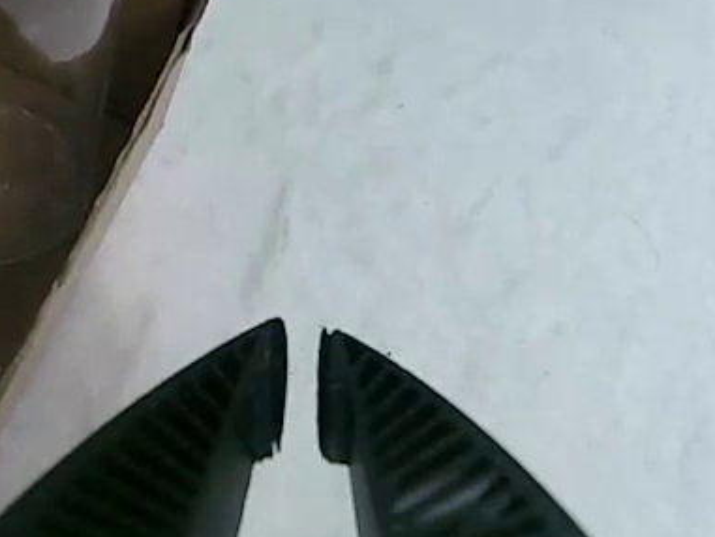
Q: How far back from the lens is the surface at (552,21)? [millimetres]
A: 297
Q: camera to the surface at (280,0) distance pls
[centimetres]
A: 25.3
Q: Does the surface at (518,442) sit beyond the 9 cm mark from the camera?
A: yes
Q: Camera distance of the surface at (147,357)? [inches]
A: 7.3
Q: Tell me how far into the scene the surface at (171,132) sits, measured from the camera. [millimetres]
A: 216
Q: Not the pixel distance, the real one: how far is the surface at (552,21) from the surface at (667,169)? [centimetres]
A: 6.6
